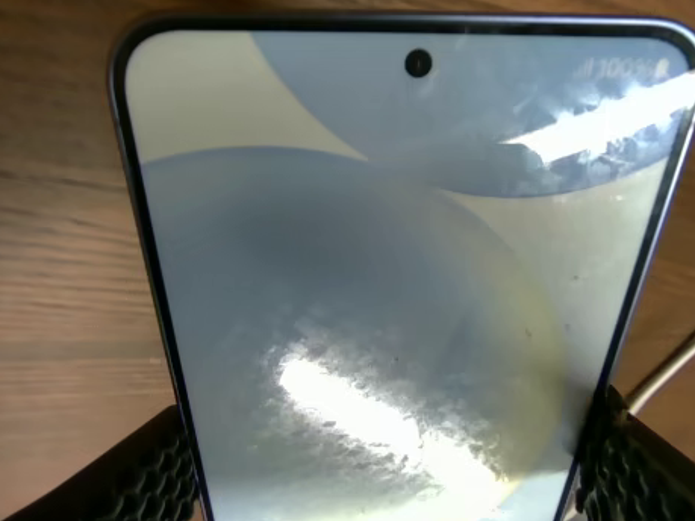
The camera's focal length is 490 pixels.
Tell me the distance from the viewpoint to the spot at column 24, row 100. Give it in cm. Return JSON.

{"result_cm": 13.4}

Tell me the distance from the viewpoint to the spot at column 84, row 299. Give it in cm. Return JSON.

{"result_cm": 17.8}

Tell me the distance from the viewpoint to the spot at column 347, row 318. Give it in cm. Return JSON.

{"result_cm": 7.6}

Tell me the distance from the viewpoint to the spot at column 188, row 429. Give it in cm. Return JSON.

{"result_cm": 8.7}

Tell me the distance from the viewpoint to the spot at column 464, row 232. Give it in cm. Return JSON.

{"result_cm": 6.9}

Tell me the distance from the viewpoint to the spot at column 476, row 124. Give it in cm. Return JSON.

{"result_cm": 6.2}

